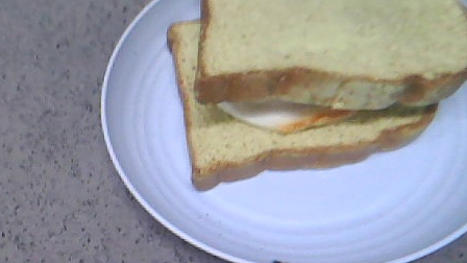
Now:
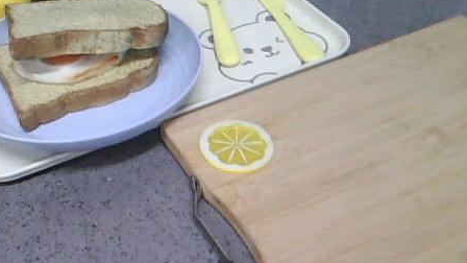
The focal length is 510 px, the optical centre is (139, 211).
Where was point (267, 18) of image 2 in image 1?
out of view
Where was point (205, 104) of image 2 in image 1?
out of view
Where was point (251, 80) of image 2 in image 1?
out of view
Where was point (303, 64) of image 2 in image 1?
out of view
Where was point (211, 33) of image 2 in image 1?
out of view
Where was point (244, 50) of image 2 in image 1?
out of view
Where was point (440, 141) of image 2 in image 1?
out of view
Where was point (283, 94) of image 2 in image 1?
out of view
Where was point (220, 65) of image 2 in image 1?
out of view
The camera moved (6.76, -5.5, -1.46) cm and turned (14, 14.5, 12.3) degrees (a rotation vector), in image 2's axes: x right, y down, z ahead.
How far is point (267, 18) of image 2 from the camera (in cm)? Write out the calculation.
Match in image 1: out of view, so can't triangulate
Estimated depth ≈ 53.9 cm
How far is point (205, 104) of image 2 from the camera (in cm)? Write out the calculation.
Match in image 1: out of view, so can't triangulate
Estimated depth ≈ 44.3 cm
